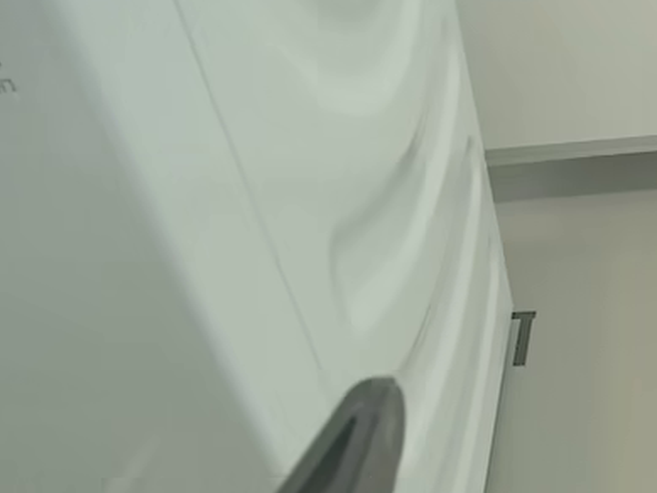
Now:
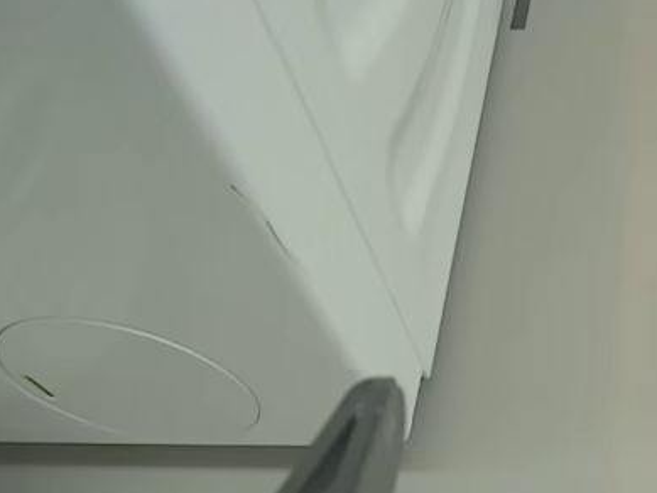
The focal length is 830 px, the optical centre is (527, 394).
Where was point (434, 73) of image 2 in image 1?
[458, 434]
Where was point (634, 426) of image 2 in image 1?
out of view
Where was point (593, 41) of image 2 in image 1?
[582, 377]
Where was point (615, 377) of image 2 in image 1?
out of view
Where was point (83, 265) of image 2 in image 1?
out of view
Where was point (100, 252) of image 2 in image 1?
out of view
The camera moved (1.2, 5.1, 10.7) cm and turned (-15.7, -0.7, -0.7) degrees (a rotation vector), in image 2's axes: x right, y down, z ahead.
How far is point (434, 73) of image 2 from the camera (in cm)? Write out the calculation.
Match in image 1: (458, 434)
Lens distortion: small
Corrected for the turn = (458, 434) rotated by (15.7, 0.7, 0.7) degrees = (468, 203)
Shift in y = 203 − 73 = 130 px
Pixels from centre = 203 − 394 = -191 px
Depth = (focal length × move down − pixels from centre × move ahead) ÷ shift = (830 × 5.1 − (-191) × 10.7) ÷ 130 = (4233 − (-2043.7)) ÷ 130 = 6276.7 ÷ 130 = 48.3 cm
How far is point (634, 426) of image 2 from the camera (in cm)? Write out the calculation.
Match in image 1: out of view, so can't triangulate
Depth ≈ 44.5 cm
